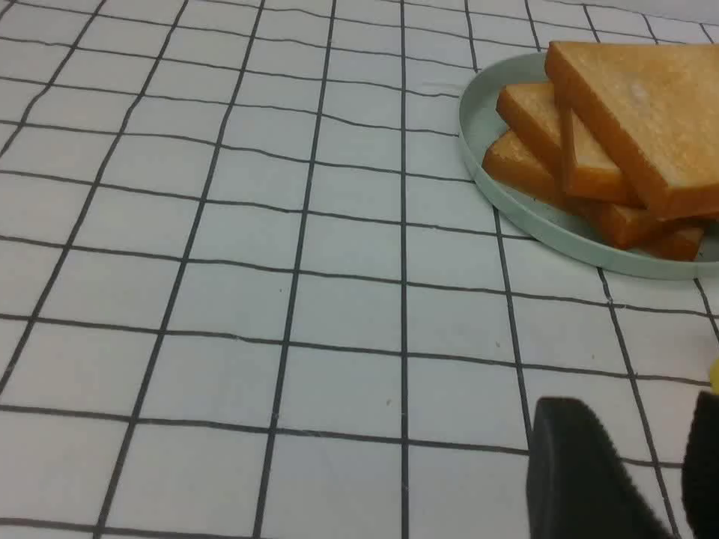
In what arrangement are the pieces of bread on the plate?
Piled on one another

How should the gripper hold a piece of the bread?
Gently, by its opposite edges

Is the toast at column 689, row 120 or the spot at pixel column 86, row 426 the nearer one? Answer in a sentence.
When the toast at column 689, row 120 and the spot at pixel column 86, row 426 are compared by distance to the camera, the closer is the spot at pixel column 86, row 426.

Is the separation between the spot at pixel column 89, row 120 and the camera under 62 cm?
yes

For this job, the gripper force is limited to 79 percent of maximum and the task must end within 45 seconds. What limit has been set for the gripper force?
The gripper force is limited to 79 percent of maximum.

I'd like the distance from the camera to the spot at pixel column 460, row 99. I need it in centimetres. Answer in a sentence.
Along the camera's viewing axis, the spot at pixel column 460, row 99 is 37.4 cm out.

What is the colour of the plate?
The plate is pale green.

